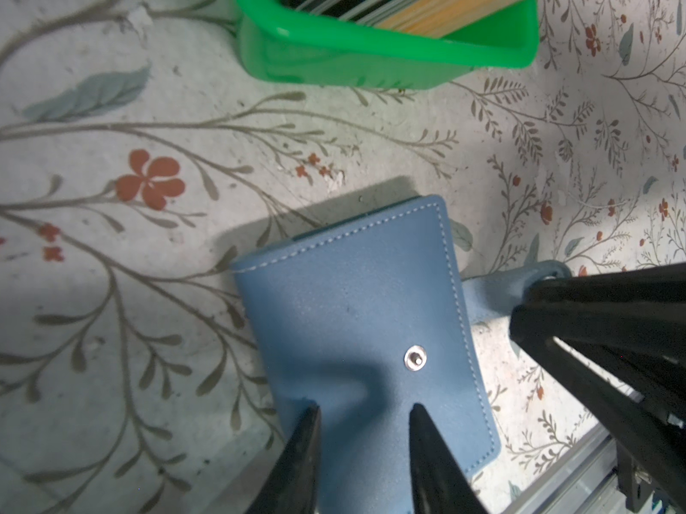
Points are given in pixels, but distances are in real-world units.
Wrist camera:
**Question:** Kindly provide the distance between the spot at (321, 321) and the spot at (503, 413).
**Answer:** About 129 millimeters

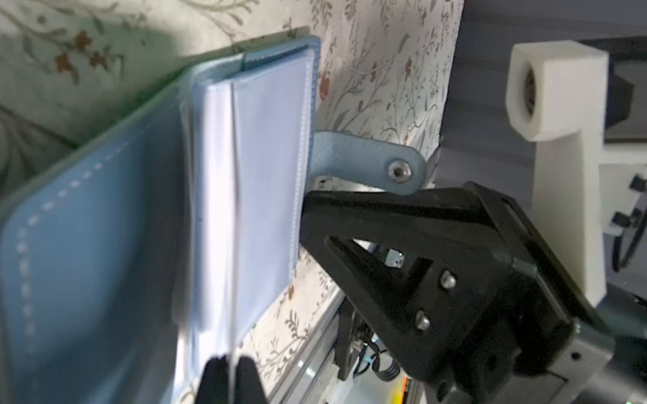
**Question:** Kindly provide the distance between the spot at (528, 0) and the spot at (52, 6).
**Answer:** About 639 millimeters

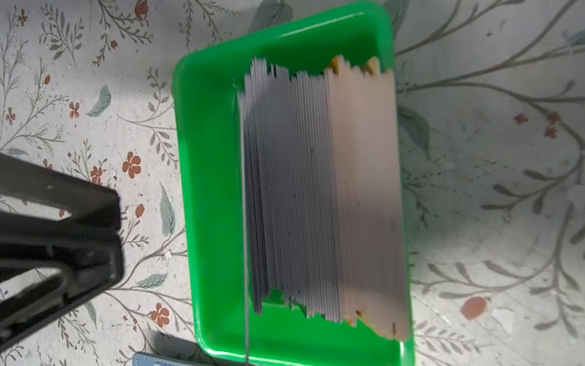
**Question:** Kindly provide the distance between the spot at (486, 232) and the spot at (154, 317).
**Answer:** About 197 millimeters

